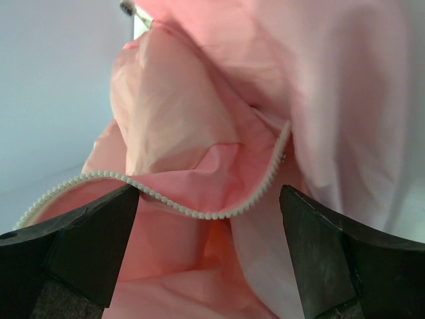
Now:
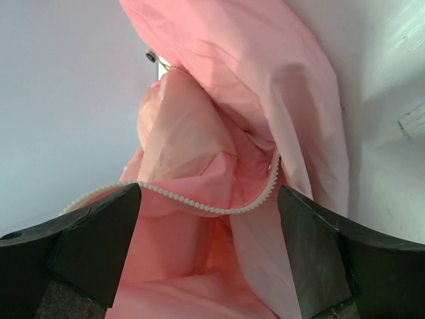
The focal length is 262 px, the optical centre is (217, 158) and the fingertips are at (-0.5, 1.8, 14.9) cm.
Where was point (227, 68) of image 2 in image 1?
[245, 14]
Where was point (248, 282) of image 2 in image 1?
[248, 284]
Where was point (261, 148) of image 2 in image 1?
[272, 127]
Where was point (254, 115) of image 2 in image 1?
[271, 85]
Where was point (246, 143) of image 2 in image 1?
[252, 122]
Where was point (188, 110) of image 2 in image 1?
[176, 85]
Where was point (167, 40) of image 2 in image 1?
out of view
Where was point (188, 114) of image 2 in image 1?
[176, 91]
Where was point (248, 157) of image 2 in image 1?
[254, 139]
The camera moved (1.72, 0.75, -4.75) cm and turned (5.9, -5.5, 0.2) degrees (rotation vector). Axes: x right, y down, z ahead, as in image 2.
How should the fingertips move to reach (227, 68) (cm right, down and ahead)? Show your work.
Same point in image 1: (245, 14)
Lens distortion: small
Without the rotation = (245, 14) rotated by (-5.9, 5.5, -0.2) degrees = (268, 45)
Parallax in x = 268 - 227 = 41 px
Pixels from centre = 268 - 217 = 51 px
Depth = (focal length · move right - pixels from centre · move ahead) / parallax = (262 · 1.72 - 51 · (-4.75)) / 41 = (450.64 - (-242.25)) / 41 = 692.89 / 41 = 16.9 cm
Right of the camera = (x - centre x) · depth / focal length = (227 - 217) · 16.9 / 262 = 0.6 cm
Down from the camera = (y - centre y) · depth / focal length = (68 - 158) · 16.9 / 262 = -5.8 cm
Offset = (right, down, depth) - fingertips = (0.6, -5.8, 16.9) - (-0.5, 1.8, 14.9) = (1.1, -7.6, 2.0) cm
If I closed now, would that point be between the fingertips? no
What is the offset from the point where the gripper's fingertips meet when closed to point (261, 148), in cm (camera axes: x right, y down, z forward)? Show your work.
Same point in image 1: (272, 127)
Lens distortion: small
Without the rotation = (272, 127) rotated by (-5.9, 5.5, -0.2) degrees = (298, 153)
Parallax in x = 298 - 261 = 37 px
Pixels from centre = 298 - 217 = 81 px
Depth = (focal length · move right - pixels from centre · move ahead) / parallax = (262 · 1.72 - 81 · (-4.75)) / 37 = (450.64 - (-384.75)) / 37 = 835.39 / 37 = 22.6 cm
Right of the camera = (x - centre x) · depth / focal length = (261 - 217) · 22.6 / 262 = 3.8 cm
Down from the camera = (y - centre y) · depth / focal length = (148 - 158) · 22.6 / 262 = -0.9 cm
Offset = (right, down, depth) - fingertips = (3.8, -0.9, 22.6) - (-0.5, 1.8, 14.9) = (4.3, -2.7, 7.7) cm
If I closed now, would that point be between the fingertips? no
